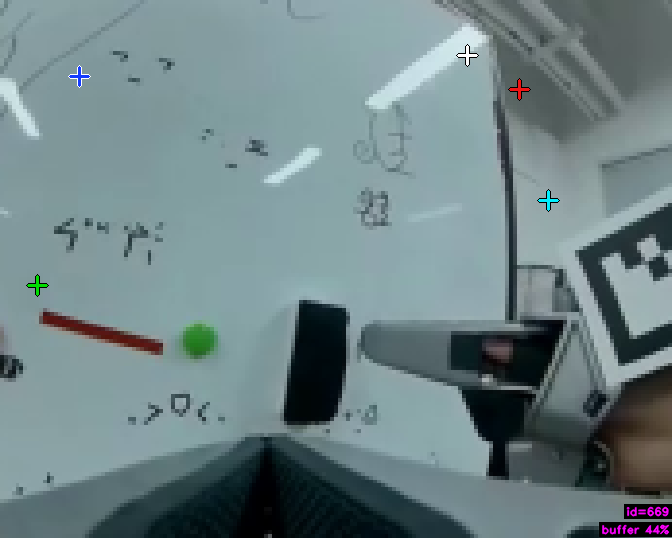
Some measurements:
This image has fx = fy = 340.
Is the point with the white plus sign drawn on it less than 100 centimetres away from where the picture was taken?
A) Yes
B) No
A
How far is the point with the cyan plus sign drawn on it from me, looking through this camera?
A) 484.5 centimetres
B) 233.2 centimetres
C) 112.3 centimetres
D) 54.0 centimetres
B
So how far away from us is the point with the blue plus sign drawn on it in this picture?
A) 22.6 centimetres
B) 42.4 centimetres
A
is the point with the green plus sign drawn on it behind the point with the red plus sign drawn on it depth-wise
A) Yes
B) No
B
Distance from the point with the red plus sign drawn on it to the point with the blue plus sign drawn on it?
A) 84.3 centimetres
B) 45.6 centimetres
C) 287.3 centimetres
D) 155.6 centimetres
C
